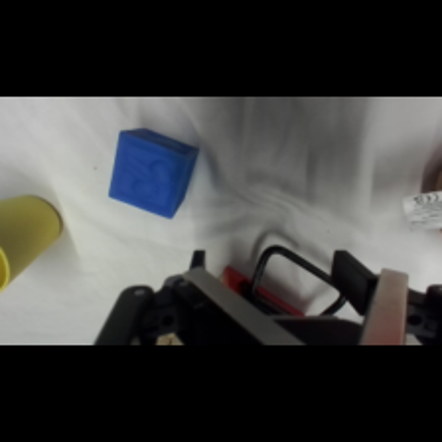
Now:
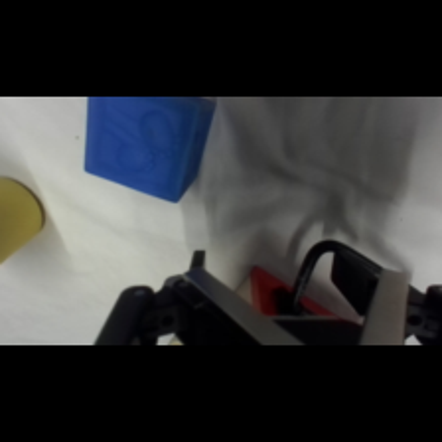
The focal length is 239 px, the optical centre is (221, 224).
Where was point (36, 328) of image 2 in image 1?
[41, 323]
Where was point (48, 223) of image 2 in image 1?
[64, 232]
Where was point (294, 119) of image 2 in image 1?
[252, 162]
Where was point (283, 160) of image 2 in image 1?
[245, 189]
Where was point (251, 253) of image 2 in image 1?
[224, 256]
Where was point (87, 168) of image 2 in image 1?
[111, 195]
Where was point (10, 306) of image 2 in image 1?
[20, 303]
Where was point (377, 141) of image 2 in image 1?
[307, 178]
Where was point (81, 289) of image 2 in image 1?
[86, 286]
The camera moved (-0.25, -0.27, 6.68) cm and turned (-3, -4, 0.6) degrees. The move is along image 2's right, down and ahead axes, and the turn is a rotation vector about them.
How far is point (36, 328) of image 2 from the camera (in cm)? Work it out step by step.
In image 1: (41, 323)
Lens distortion: small
Corrected for the turn = (41, 323) rotated by (3, 4, -0.6) degrees = (70, 306)
Shift in x = 70 - 36 = 34 px
Pixels from centre = 70 - 221 = -151 px
Depth = (focal length × move right - pixels from centre × move ahead) / shift = (239 × (-0.25) - (-151) × 6.68) / 34 = (-59.75 - (-1008.68)) / 34 = 948.93 / 34 = 27.9 cm
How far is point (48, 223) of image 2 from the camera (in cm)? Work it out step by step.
In image 1: (64, 232)
Lens distortion: small
Corrected for the turn = (64, 232) rotated by (3, 4, -0.6) degrees = (87, 221)
Shift in x = 87 - 48 = 39 px
Pixels from centre = 87 - 221 = -134 px
Depth = (focal length × move right - pixels from centre × move ahead) / shift = (239 × (-0.25) - (-134) × 6.68) / 39 = (-59.75 - (-895.12)) / 39 = 835.37 / 39 = 21.4 cm
